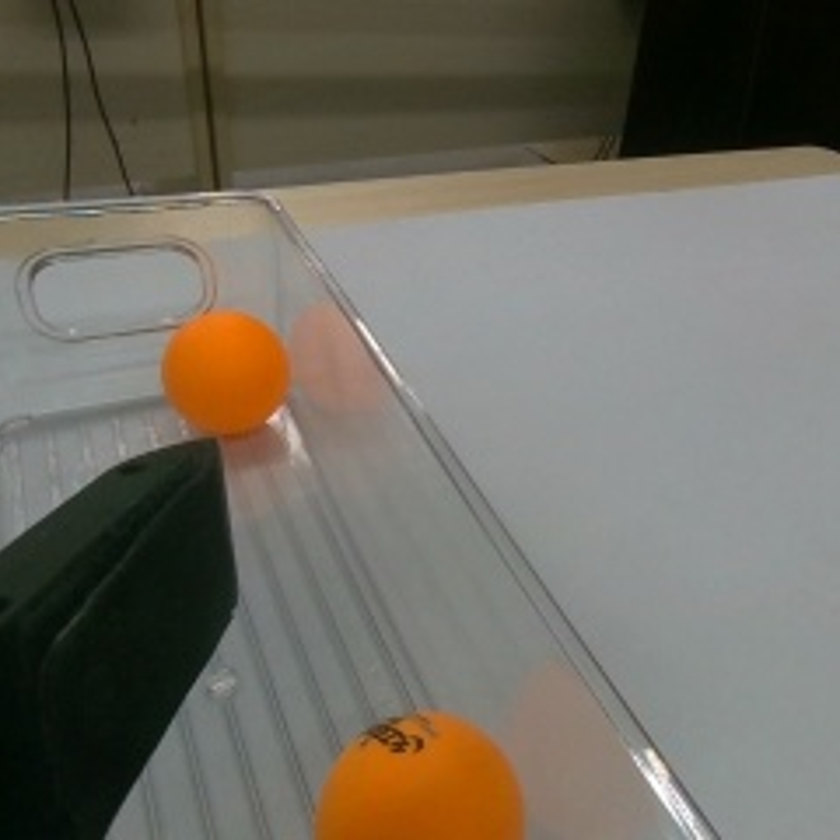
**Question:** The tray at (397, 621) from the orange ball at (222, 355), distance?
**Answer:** Around 3.8 inches.

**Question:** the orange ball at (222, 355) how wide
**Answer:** Around 1.5 inches.

